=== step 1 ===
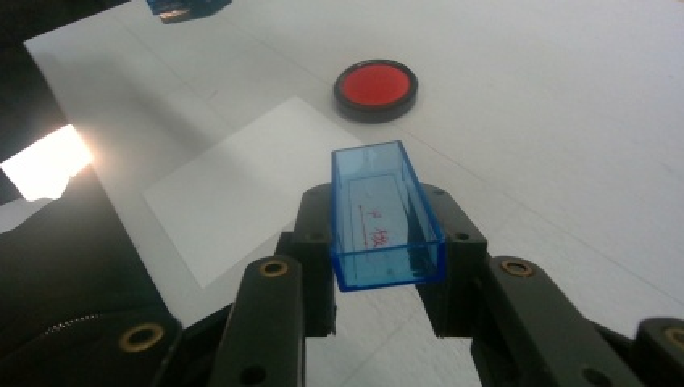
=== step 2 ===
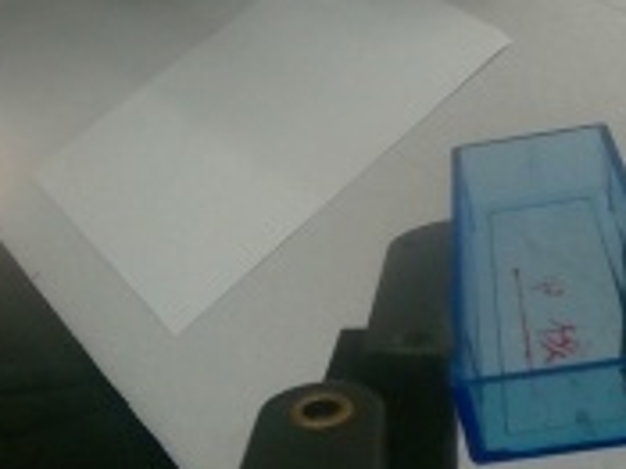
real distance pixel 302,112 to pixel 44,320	105 millimetres
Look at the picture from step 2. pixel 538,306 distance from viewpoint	83 millimetres
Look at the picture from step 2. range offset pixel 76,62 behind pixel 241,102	47 millimetres
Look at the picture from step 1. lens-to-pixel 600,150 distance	235 millimetres
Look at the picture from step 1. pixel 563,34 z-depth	320 millimetres
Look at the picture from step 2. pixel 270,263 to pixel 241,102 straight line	74 millimetres
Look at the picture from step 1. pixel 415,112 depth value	279 millimetres
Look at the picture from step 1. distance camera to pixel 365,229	83 millimetres
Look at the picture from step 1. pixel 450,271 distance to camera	74 millimetres
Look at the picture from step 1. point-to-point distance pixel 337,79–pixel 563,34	214 millimetres
